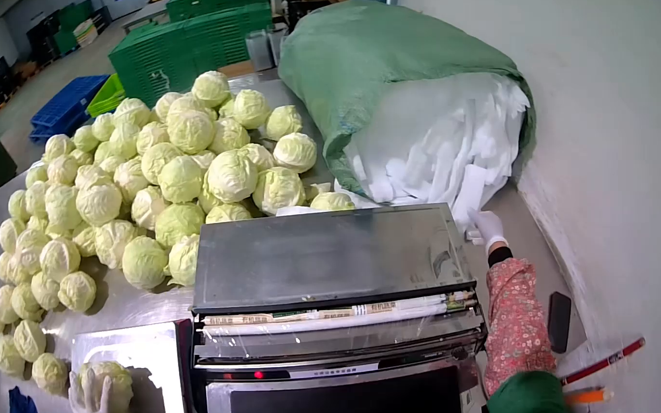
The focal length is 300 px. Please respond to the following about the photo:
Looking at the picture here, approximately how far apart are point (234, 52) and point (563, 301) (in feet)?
7.11

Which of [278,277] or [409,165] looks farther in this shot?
[409,165]

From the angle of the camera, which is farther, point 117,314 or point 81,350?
point 117,314

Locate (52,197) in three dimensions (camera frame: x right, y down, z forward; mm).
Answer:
(-707, -57, 507)

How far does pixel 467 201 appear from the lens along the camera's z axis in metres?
0.67

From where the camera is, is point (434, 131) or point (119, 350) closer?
point (119, 350)

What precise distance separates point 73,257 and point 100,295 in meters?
0.13

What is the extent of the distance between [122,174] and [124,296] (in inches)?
12.49

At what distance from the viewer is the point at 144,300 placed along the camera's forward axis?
59.5 centimetres

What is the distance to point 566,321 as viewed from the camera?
0.54 m

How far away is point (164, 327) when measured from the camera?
1.520 ft

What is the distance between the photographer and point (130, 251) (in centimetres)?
54.1

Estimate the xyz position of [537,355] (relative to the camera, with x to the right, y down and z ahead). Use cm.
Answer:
(26.9, 17.5, 27.2)

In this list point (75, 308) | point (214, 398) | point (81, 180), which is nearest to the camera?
point (214, 398)

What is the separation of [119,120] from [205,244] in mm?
608

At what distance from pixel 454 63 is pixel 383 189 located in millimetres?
334

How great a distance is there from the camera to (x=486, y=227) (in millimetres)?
528

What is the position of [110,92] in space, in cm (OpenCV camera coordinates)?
(-187.9, -109.0, 193.4)

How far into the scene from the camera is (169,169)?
596mm

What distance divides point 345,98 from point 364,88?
0.06 m

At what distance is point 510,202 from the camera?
2.685 ft

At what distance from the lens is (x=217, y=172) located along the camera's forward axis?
0.60 m

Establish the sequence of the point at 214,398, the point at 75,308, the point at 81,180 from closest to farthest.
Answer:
1. the point at 214,398
2. the point at 75,308
3. the point at 81,180
